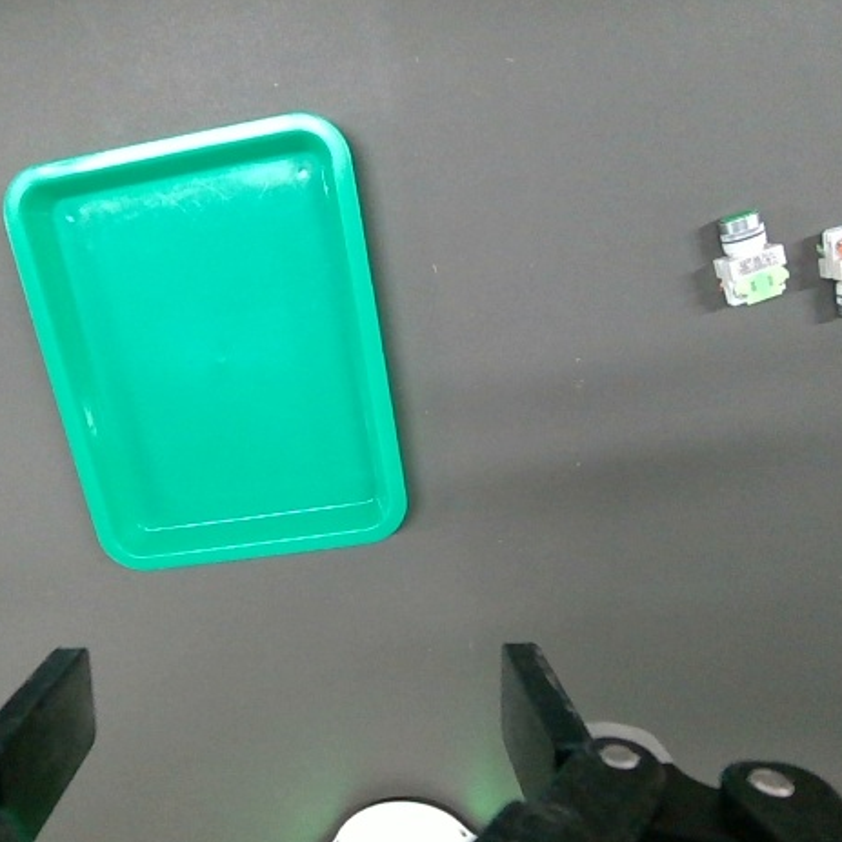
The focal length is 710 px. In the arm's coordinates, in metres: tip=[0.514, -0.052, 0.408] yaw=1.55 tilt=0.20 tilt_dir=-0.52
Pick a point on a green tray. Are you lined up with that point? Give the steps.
Green tray: pixel (195, 271)
Going straight down, the gripper lands at: (378, 376)
Gap right in the image ≈ -0.144 m
Gap up in the image ≈ 0.079 m
Image right, in the arm's axes = (cos(yaw), sin(yaw)) = (cos(1.55), sin(1.55)) = (0.021, 1.000)
Image up, in the arm's axes = (-sin(yaw), cos(yaw)) = (-1.000, 0.021)
Move = gap right · image right + gap up · image up = -0.144 · (0.021, 1.000) + 0.079 · (-1.000, 0.021) = (-0.082, -0.142) m
Target = tip + move = (0.514, -0.052) + (-0.082, -0.142) = (0.432, -0.194) m
Length of the move = √((-0.082)² + (-0.142)²) = 0.164 m
Lined up (within 0.02 m)? 0.164 ≥ 0.02, so no
